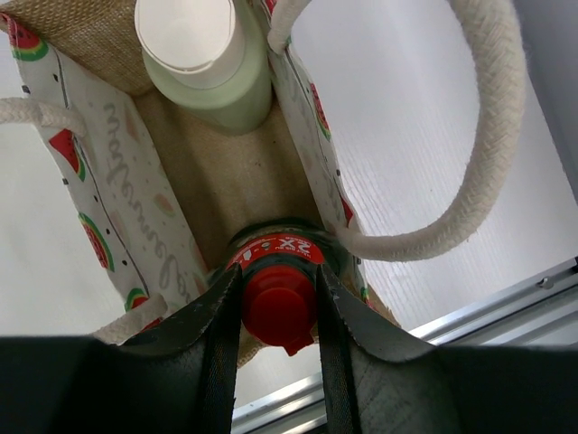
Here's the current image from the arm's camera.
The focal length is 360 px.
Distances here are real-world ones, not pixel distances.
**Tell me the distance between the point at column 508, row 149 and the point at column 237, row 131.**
24.1 cm

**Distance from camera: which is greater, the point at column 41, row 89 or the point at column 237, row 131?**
The point at column 237, row 131

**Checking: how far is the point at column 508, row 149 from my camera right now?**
8.0 cm

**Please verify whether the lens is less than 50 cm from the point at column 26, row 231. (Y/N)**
Y

